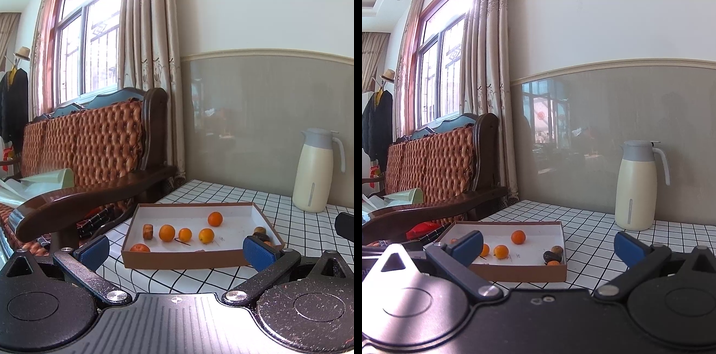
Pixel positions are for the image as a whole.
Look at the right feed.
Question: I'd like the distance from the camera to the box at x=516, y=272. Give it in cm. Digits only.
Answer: 37.2

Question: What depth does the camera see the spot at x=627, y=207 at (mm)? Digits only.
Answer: 556

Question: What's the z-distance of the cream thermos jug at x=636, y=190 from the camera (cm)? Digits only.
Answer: 53.5

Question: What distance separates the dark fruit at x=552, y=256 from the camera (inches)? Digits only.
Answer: 16.6

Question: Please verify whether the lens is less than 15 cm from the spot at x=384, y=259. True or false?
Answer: true

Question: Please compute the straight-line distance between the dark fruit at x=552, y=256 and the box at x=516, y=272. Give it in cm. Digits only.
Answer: 9.0

